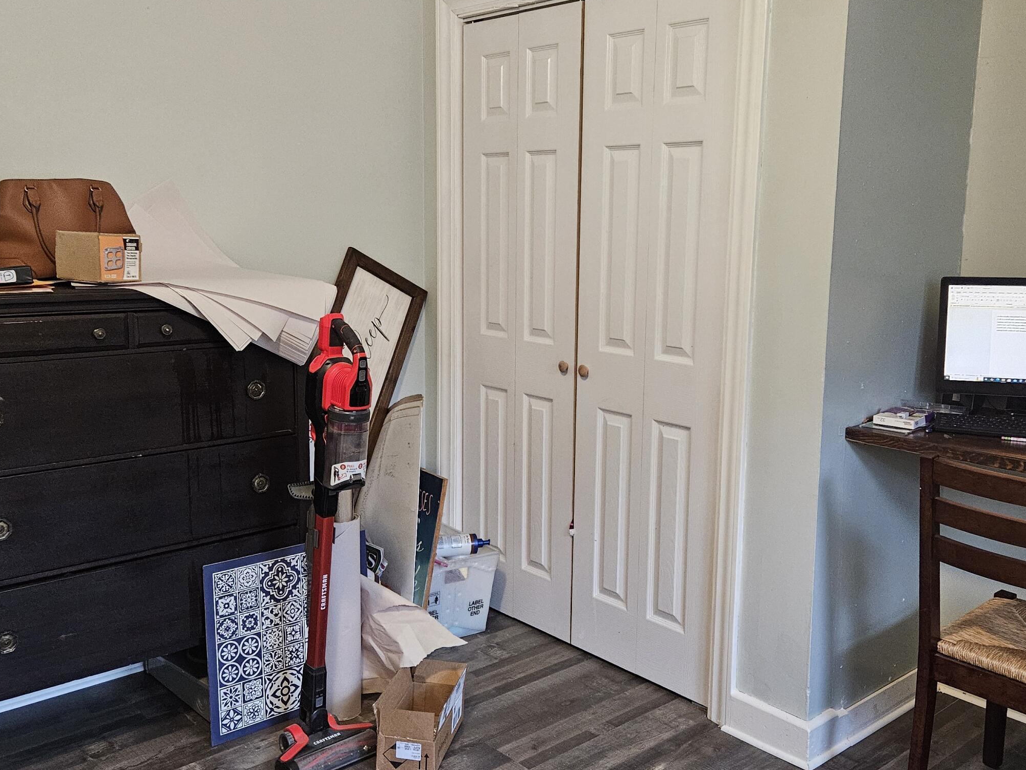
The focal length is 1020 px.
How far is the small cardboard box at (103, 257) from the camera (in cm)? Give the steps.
Opposite edges: (54, 256), (140, 260)
Physical span ≈ 21.7 cm
Span in pixels = √((140 - 54)² + (260 - 256)²) = 86 px
Distance = focal length · physical span / span in pixels = 1020 · 21.7 / 86 = 257.4 cm
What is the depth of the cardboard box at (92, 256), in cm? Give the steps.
Opposite edges: (54, 256), (140, 260)
Physical span ≈ 21.8 cm
Span in pixels = √((140 - 54)² + (260 - 256)²) = 86 px
Distance = focal length · physical span / span in pixels = 1020 · 21.8 / 86 = 258.6 cm
